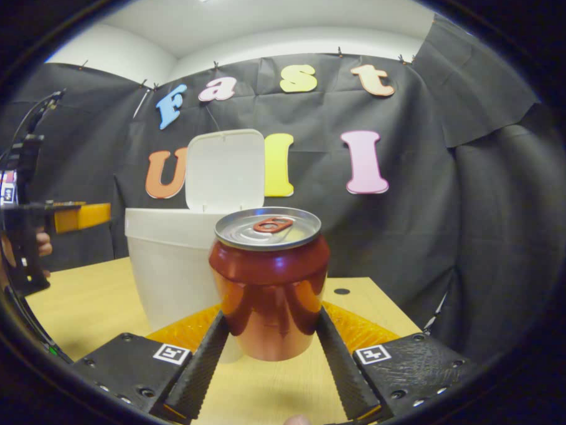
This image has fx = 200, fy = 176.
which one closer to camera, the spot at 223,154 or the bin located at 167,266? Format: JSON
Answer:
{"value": "bin located at 167,266"}
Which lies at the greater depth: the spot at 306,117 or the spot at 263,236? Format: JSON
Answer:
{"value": "spot at 306,117"}
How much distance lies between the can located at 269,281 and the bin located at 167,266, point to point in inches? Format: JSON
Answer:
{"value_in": 8.0}
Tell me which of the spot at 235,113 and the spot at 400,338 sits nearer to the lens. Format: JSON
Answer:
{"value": "spot at 400,338"}
